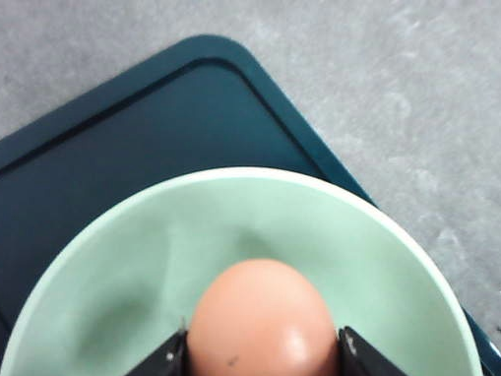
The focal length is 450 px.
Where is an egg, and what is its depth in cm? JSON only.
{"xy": [263, 368], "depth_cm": 10.5}
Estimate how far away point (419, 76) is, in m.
0.234
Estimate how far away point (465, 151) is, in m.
0.224
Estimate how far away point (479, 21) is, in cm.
24.8
